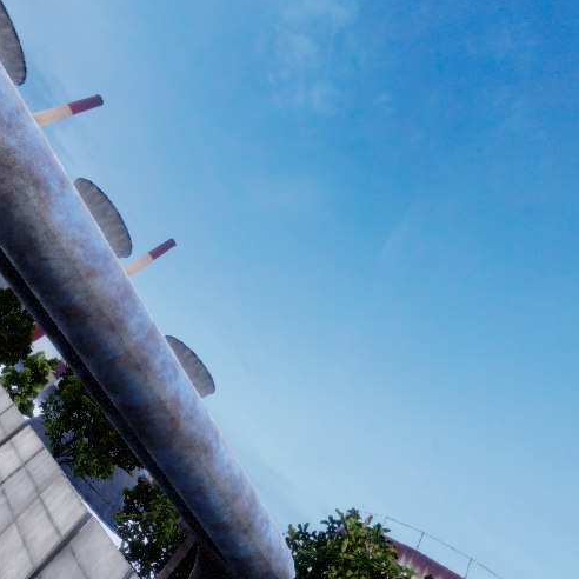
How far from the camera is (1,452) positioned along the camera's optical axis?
1693 cm

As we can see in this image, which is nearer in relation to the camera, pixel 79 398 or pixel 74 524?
pixel 74 524

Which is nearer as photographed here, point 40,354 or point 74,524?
point 74,524

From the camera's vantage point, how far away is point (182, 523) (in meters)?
4.89

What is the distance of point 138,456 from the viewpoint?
3928 mm

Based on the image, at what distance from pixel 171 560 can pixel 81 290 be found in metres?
3.80

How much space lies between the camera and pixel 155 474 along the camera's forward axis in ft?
13.2

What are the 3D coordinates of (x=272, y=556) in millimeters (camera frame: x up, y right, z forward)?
(-2618, -204, 3971)

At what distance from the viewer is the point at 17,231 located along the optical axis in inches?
83.0

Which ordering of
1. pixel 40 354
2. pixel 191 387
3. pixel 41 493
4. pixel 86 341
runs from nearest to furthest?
pixel 86 341, pixel 191 387, pixel 41 493, pixel 40 354

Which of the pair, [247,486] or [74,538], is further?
[74,538]

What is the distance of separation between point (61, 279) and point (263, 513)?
9.87ft

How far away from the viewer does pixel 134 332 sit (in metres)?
2.65

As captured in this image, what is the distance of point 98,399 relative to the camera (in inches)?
138

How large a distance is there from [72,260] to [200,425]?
171 centimetres

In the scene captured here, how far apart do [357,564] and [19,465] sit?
14.4 m

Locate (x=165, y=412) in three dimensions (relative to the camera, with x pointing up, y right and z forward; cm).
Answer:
(-93, -97, 291)

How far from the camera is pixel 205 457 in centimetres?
323

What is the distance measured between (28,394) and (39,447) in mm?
12656

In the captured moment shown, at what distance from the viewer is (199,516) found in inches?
137

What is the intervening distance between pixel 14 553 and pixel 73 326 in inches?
571

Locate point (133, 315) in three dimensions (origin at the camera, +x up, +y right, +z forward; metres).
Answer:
(-0.18, -1.14, 2.65)

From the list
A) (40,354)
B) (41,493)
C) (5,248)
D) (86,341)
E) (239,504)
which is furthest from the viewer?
(40,354)
